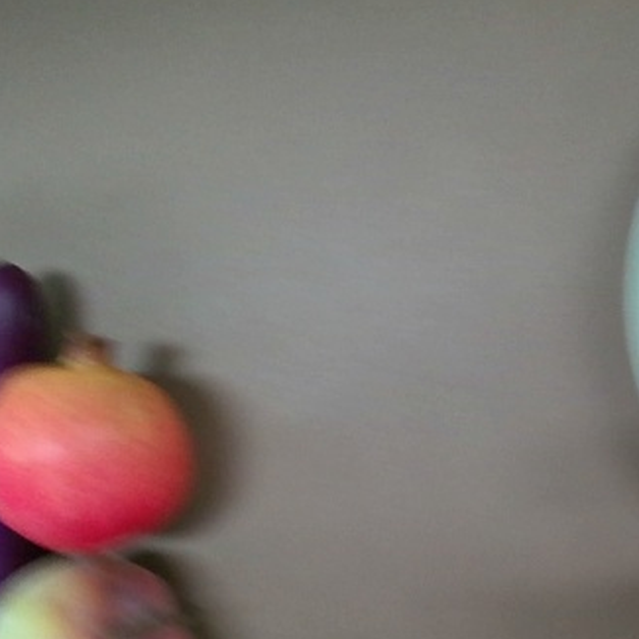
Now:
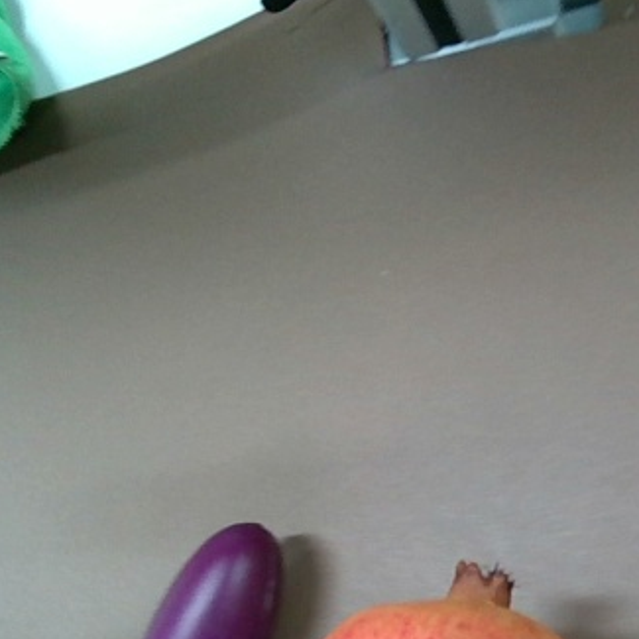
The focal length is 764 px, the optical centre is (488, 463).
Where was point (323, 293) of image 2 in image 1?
[21, 67]
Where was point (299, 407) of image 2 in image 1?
[23, 173]
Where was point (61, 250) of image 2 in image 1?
out of view
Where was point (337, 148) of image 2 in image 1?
out of view
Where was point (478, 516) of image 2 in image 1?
[178, 251]
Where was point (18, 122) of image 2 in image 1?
out of view
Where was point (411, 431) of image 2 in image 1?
[118, 188]
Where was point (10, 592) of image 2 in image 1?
out of view
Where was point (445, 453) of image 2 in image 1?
[146, 204]
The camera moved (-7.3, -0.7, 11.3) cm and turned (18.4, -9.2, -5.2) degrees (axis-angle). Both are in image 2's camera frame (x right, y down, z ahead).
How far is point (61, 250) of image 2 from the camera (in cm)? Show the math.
In image 1: out of view, so can't triangulate
Depth by eye: about 33.7 cm
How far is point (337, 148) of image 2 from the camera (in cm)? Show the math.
In image 1: out of view, so can't triangulate
Depth by eye: about 30.5 cm
